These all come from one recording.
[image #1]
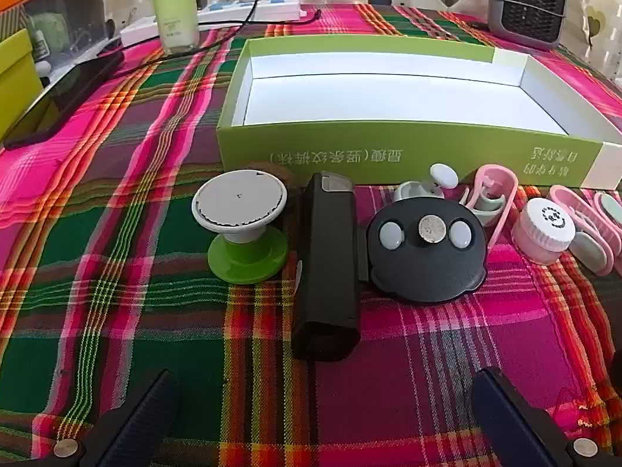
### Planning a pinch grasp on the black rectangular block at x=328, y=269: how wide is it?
approximately 0.7 inches

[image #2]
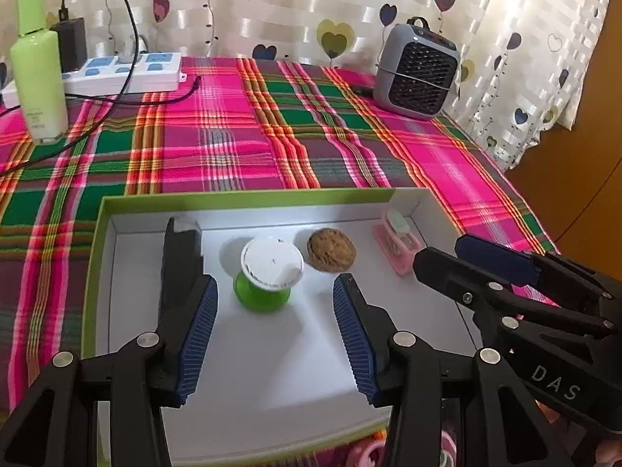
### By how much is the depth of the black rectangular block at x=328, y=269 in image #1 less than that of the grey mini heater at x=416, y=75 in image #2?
9.2 inches

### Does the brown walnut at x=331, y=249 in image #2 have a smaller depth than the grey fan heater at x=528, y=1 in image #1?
yes

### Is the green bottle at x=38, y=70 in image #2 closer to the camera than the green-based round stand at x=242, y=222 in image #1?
no

